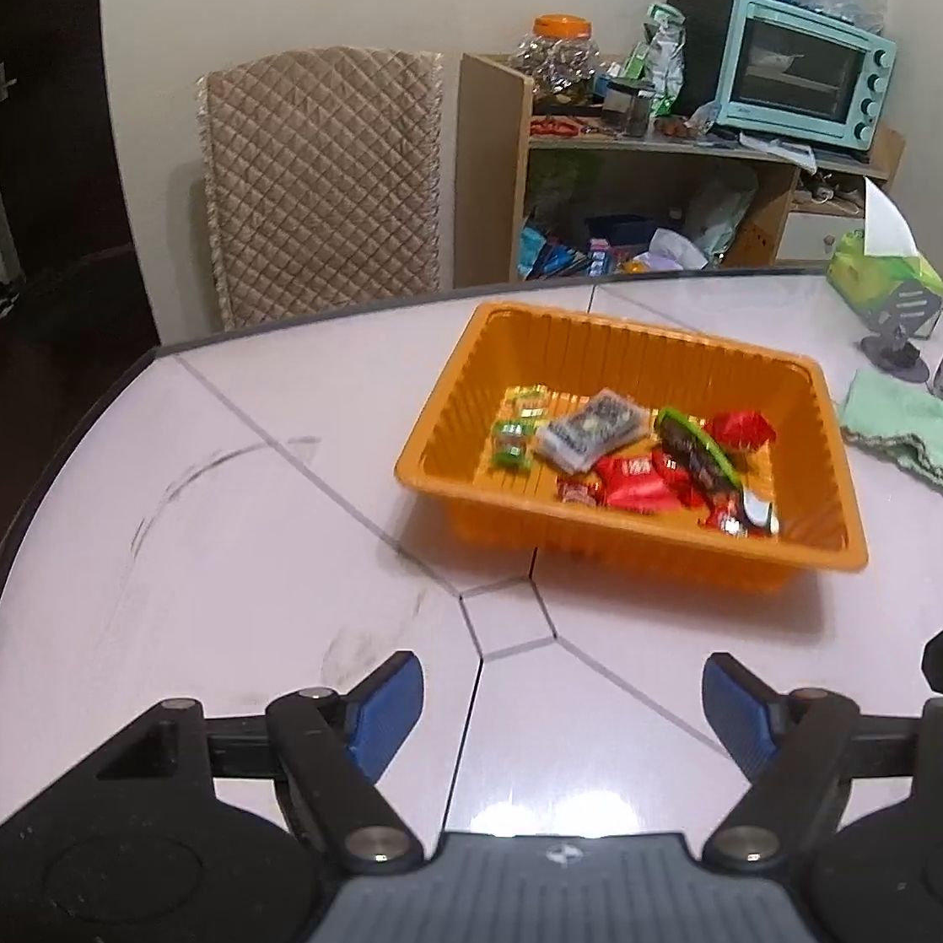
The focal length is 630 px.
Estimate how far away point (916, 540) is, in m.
0.444
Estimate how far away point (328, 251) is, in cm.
104.2
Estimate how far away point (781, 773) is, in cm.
7.3
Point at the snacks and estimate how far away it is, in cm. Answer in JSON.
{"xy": [629, 461], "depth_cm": 42.2}
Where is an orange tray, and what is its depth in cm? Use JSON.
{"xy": [629, 541], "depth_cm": 36.6}
